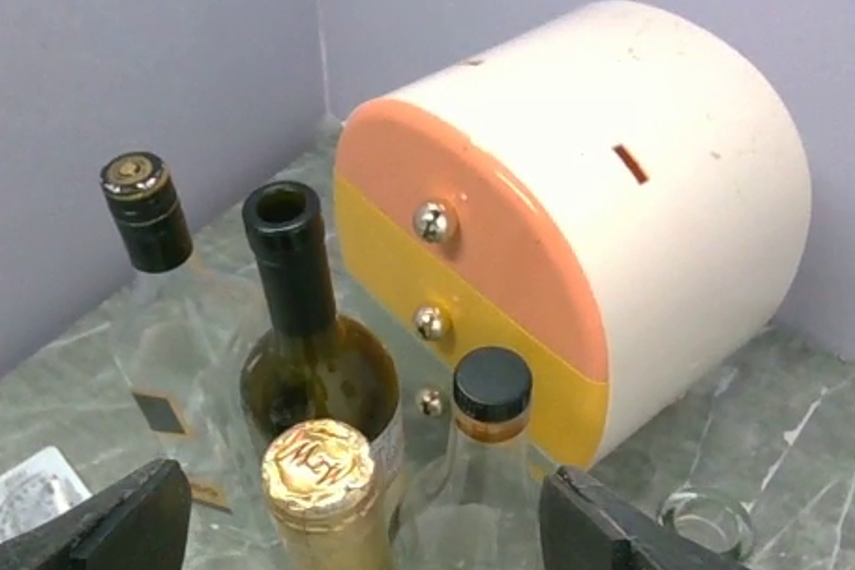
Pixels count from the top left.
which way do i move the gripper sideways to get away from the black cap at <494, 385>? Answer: Left
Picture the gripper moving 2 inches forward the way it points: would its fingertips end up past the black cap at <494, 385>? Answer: No
